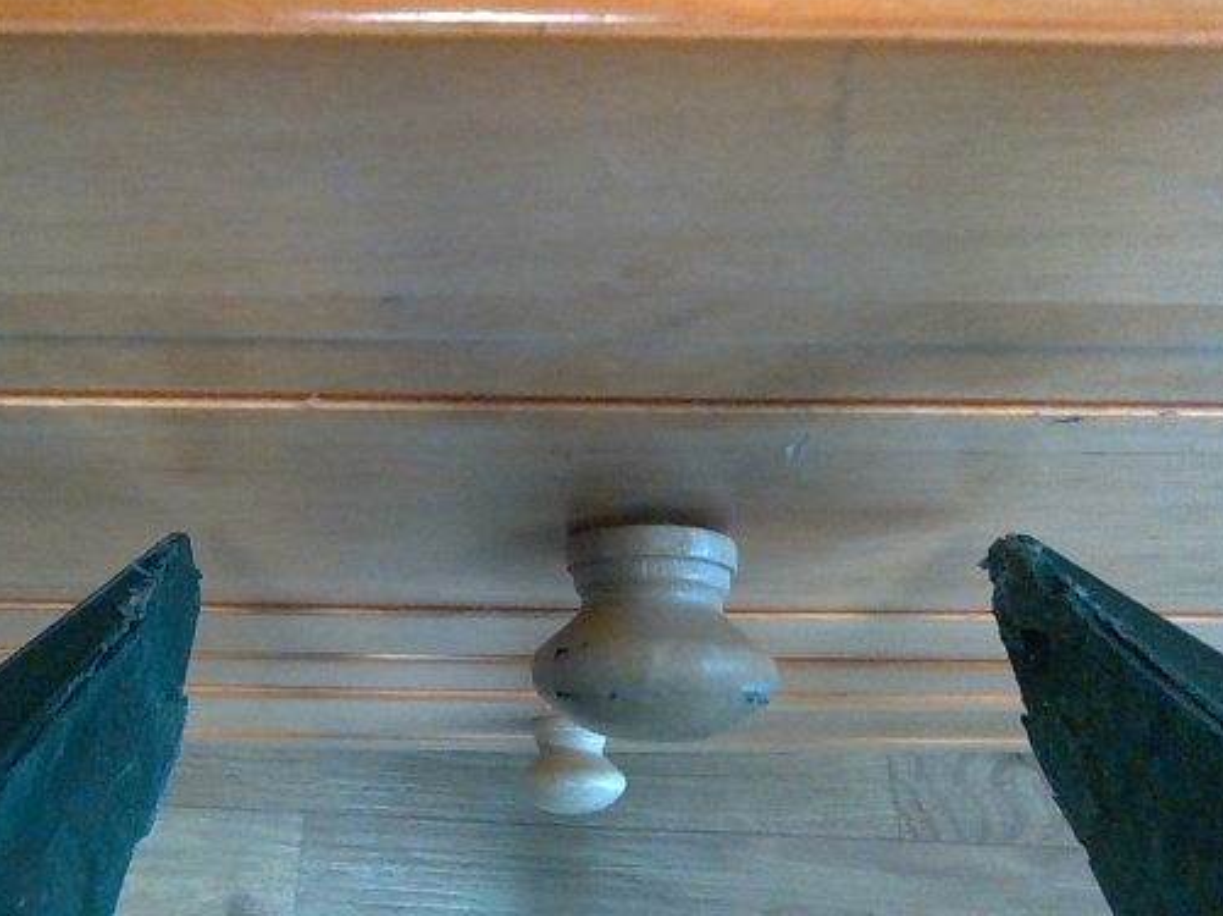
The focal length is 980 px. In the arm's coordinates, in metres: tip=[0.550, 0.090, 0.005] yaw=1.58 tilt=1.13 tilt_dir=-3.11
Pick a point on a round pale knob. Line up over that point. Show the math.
Round pale knob: at (570, 780)
Where the gripper would land: (574, 559)
Offset right in the image ~ 0.004 m
Offset up in the image ~ 0.005 m (measured parallel to the ground, though from here the point appears below the landing spot)
Image right, in the arm's axes = (cos(yaw), sin(yaw)) = (cos(1.58), sin(1.58)) = (-0.009, 1.000)
Image up, in the arm's axes = (-sin(yaw), cos(yaw)) = (-1.000, -0.009)
Move = offset right * image right + offset up * image up = 0.004 * (-0.009, 1.000) + 0.005 * (-1.000, -0.009) = (-0.005, 0.004) m
Target = tip + move = (0.550, 0.090) + (-0.005, 0.004) = (0.545, 0.094) m
Length of the move = sqrt((-0.005)**2 + 0.004**2) = 0.006 m
Lined up before moving (within 0.02 m)? 0.006 < 0.02, so yes
